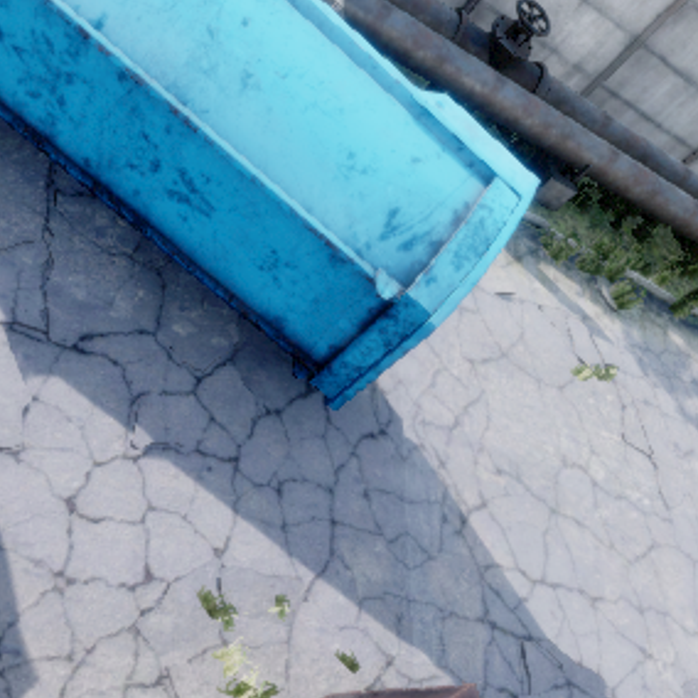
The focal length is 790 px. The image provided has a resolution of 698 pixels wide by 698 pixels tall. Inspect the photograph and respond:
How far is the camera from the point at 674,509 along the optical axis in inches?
419

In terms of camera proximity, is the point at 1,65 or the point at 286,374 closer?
the point at 1,65

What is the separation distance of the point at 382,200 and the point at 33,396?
320 centimetres

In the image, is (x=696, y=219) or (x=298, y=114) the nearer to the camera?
(x=298, y=114)

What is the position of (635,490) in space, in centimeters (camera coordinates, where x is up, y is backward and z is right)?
(-189, -1037, 379)

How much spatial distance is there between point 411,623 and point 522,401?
147 inches

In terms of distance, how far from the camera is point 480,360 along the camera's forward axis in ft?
32.7

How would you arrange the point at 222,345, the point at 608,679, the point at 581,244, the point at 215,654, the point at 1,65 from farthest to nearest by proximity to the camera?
the point at 581,244, the point at 608,679, the point at 222,345, the point at 1,65, the point at 215,654

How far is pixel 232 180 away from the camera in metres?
6.35

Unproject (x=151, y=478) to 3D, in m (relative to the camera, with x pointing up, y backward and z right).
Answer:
(-1.09, -6.52, -1.66)

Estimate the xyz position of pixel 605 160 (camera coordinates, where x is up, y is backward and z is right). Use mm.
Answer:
(2886, -12472, 3985)

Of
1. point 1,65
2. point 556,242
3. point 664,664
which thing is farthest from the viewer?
point 556,242

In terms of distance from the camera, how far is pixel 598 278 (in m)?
12.6

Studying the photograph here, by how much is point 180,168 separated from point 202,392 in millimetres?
2032

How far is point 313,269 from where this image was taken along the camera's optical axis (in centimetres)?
659

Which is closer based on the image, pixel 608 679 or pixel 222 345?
pixel 222 345

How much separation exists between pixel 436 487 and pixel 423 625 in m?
1.55

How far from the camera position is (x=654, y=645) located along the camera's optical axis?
8.95 meters

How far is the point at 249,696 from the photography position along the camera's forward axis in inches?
231

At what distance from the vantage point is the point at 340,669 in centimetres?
645

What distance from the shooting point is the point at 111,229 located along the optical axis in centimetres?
768

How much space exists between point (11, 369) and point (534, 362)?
22.2 feet

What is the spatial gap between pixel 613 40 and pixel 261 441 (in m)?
10.7
